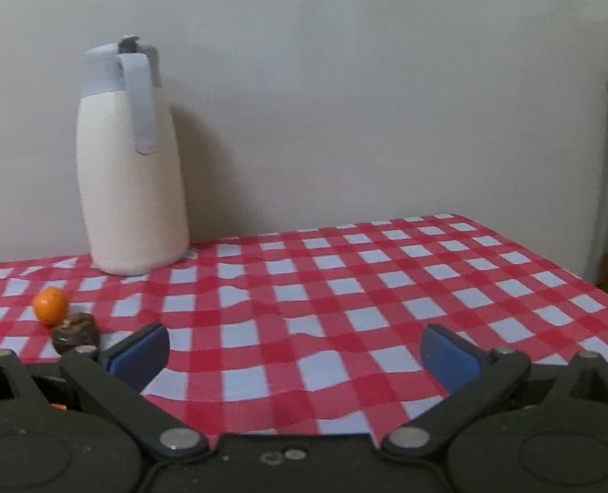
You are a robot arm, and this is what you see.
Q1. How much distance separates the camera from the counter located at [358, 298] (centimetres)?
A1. about 36.6 cm

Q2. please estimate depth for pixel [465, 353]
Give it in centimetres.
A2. about 10.0 cm

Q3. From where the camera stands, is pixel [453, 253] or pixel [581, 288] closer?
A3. pixel [581, 288]

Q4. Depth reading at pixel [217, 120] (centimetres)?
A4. about 51.5 cm

